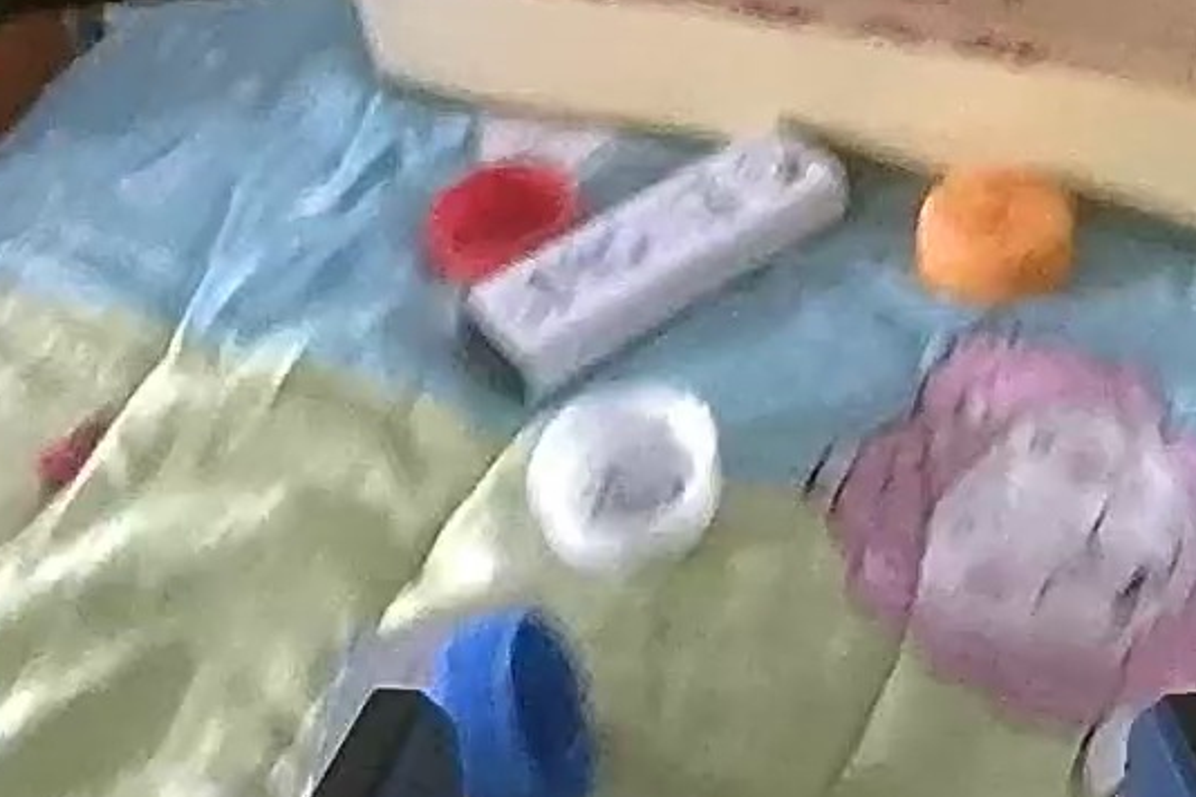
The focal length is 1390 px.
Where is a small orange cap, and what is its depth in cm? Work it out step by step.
Position in the image: (997, 233)
Opposite edges: (917, 236), (1073, 236)
Span in the image = 1073 - 917 = 156 px
True span ≈ 2.9 cm
Depth = focal length · true span / span in the image = 1390 · 2.9 / 156 = 25.8 cm
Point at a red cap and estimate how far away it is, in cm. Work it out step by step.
Position in the image: (498, 213)
Opposite edges: (421, 256), (565, 174)
Span in the image = √((565 - 421)² + (256 - 174)²) = 166 px
True span ≈ 3.4 cm
Depth = focal length · true span / span in the image = 1390 · 3.4 / 166 = 28.5 cm
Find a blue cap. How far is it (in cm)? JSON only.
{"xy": [498, 679], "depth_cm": 17.9}
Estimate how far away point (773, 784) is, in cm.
19.4
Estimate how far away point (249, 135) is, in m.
0.315
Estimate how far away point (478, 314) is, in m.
0.256
